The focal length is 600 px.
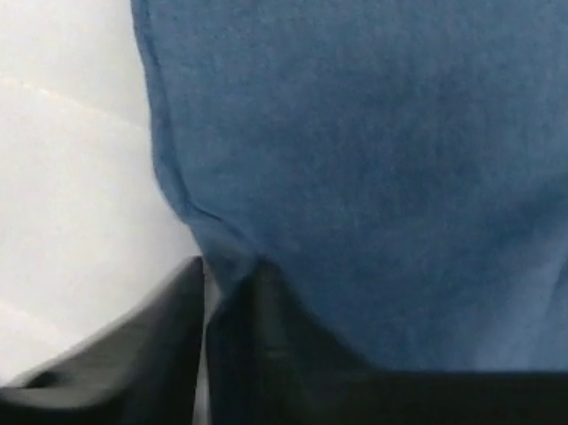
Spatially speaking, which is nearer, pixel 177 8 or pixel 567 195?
pixel 177 8

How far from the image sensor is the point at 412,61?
6.26 inches

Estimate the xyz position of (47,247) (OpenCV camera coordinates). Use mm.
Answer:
(-65, 10, 160)

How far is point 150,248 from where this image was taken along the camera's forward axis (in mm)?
163

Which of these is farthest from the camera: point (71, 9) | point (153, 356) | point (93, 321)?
point (93, 321)

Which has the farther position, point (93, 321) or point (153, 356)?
point (93, 321)

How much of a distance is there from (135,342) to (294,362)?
0.082 feet

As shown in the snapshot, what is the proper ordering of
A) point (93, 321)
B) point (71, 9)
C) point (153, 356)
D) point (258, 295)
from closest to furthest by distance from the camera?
point (153, 356) → point (258, 295) → point (71, 9) → point (93, 321)

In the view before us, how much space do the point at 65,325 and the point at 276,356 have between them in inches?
4.03

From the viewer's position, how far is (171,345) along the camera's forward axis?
9.0cm

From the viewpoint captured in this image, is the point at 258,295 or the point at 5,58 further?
the point at 5,58

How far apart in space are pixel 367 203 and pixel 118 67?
75 millimetres

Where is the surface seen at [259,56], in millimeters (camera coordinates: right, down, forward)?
(-6, -41, 154)

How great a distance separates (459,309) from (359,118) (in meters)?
0.06

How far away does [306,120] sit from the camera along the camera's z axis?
157mm

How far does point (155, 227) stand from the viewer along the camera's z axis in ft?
0.53

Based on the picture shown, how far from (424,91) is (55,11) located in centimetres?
9.8

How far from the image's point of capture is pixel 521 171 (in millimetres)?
168

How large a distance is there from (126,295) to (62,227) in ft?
0.09

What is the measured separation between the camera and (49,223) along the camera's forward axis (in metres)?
0.16

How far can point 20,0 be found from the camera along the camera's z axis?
0.466 feet

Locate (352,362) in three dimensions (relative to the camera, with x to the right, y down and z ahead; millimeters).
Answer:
(9, 21, 84)

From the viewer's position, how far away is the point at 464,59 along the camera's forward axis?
16.1cm
